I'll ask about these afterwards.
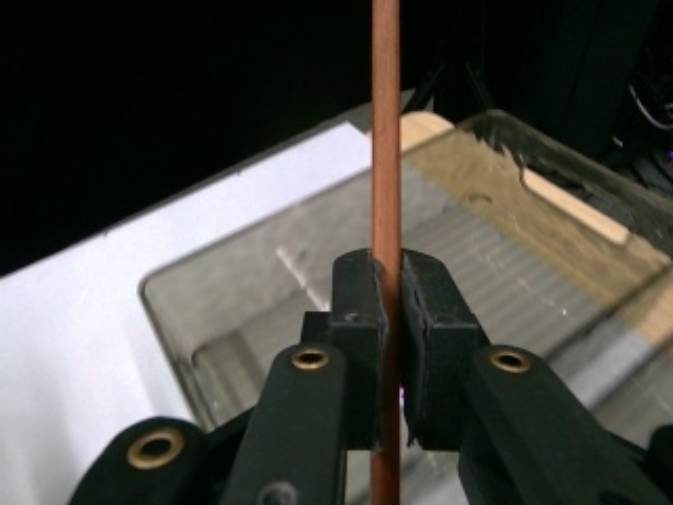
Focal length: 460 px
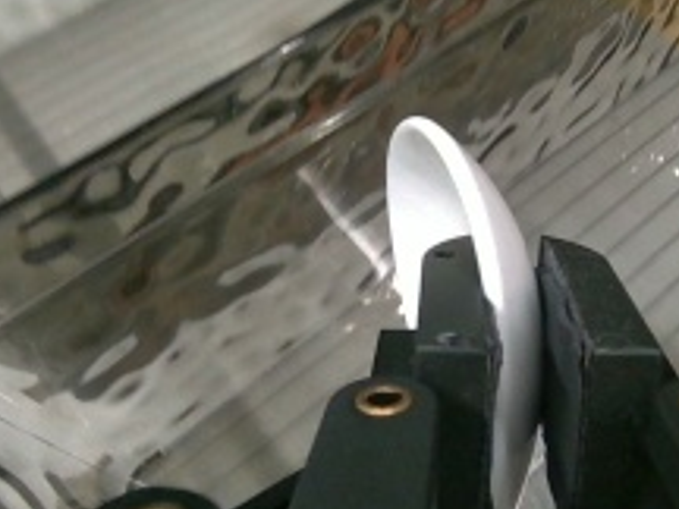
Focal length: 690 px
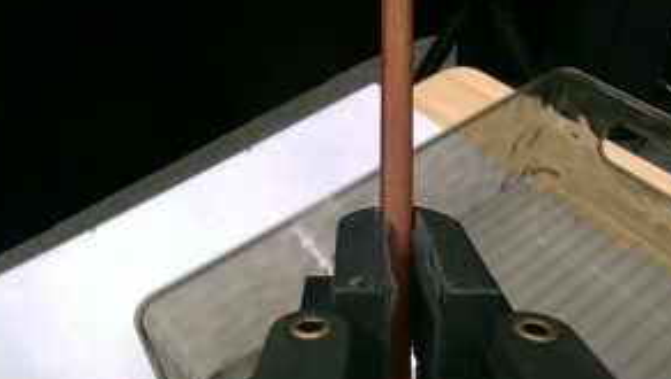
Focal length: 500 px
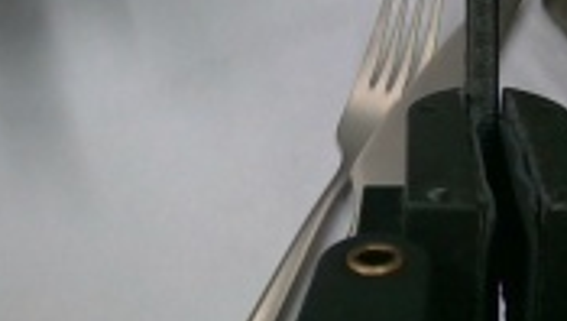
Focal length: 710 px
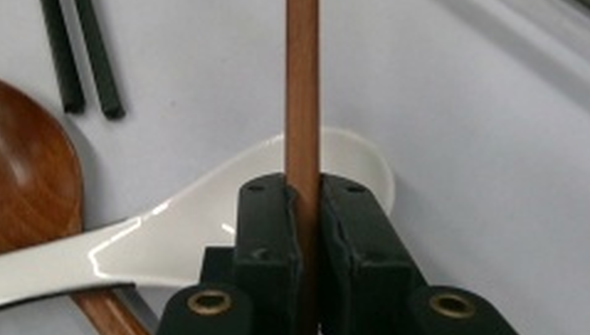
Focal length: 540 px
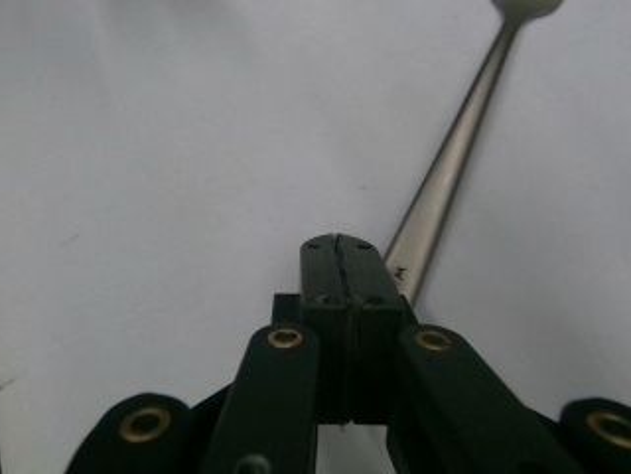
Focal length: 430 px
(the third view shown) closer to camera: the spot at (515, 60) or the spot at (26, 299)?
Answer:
Going with the spot at (26, 299).
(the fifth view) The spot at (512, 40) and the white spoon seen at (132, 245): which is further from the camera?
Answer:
The spot at (512, 40) is more distant.
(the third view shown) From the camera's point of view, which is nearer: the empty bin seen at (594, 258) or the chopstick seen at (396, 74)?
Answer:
Closer: the chopstick
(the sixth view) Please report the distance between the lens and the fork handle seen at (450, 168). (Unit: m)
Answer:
I'd say 0.124m.
